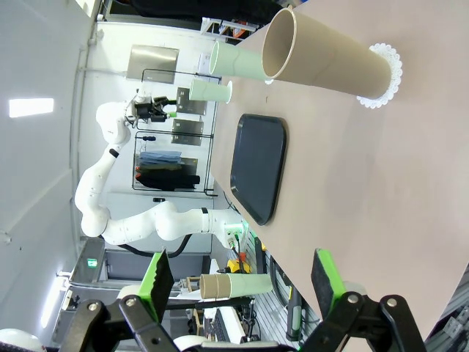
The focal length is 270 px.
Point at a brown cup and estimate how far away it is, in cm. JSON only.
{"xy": [322, 53], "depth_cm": 24.4}
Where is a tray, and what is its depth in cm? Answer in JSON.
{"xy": [257, 165], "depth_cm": 71.4}
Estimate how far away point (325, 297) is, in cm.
10.8
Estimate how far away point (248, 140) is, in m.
0.791
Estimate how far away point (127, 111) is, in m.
0.950
